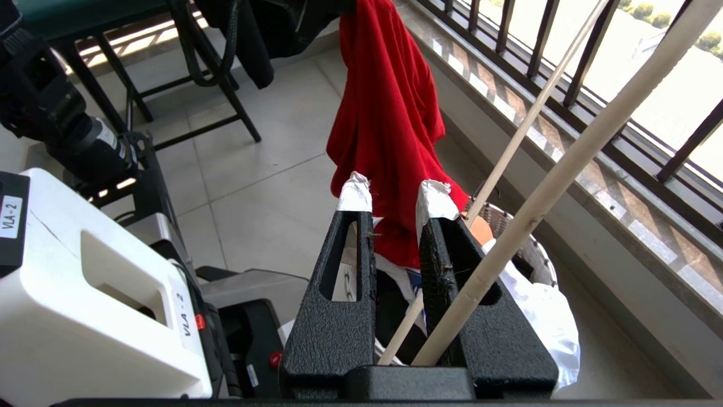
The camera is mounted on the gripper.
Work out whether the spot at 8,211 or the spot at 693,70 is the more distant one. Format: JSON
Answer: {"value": "spot at 693,70"}
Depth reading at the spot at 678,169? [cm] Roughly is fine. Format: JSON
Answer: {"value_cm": 69}
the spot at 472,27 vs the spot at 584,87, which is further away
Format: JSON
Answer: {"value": "spot at 472,27"}
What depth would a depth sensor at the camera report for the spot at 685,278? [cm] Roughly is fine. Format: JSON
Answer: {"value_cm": 66}
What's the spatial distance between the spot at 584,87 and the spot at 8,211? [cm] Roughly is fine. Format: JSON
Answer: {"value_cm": 103}
